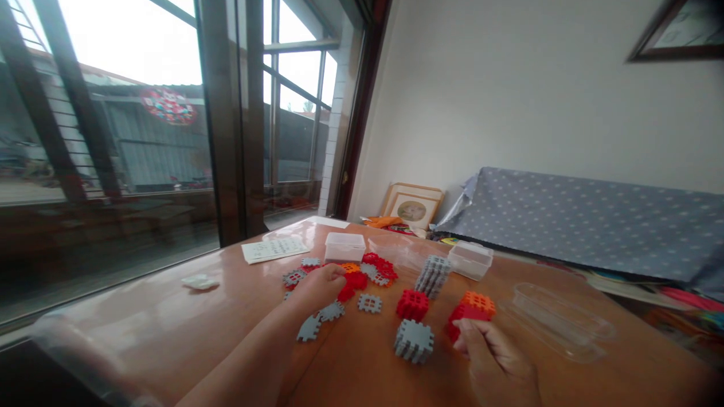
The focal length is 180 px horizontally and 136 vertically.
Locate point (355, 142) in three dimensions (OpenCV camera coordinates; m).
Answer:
(-0.049, -0.623, 1.449)

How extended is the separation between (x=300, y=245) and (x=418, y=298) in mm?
435

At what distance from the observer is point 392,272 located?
1.764 feet

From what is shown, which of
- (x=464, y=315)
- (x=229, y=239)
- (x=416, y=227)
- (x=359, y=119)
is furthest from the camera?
(x=416, y=227)

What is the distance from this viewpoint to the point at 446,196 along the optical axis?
1.630 m

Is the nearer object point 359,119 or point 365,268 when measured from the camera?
point 365,268

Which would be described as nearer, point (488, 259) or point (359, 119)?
point (488, 259)

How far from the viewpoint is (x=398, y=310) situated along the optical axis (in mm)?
392

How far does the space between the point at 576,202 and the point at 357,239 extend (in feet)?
5.005

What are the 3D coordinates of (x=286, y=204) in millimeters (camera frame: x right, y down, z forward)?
(-830, 24, 2035)

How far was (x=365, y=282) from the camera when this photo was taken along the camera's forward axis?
0.481 meters

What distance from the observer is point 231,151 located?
665 millimetres

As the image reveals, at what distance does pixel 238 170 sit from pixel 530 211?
5.688 ft

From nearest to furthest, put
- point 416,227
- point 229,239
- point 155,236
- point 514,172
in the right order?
point 229,239
point 514,172
point 416,227
point 155,236

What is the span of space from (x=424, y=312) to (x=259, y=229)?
875 millimetres

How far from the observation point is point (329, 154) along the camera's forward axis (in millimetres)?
1601

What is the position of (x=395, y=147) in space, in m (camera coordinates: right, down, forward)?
(0.296, -0.661, 1.647)

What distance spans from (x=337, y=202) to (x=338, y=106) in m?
0.987

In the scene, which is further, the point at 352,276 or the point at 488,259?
the point at 488,259

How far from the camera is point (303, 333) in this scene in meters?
0.316

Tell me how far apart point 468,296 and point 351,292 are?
10.77 inches

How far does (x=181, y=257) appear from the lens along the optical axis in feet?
5.830

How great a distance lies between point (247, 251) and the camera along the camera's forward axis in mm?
577
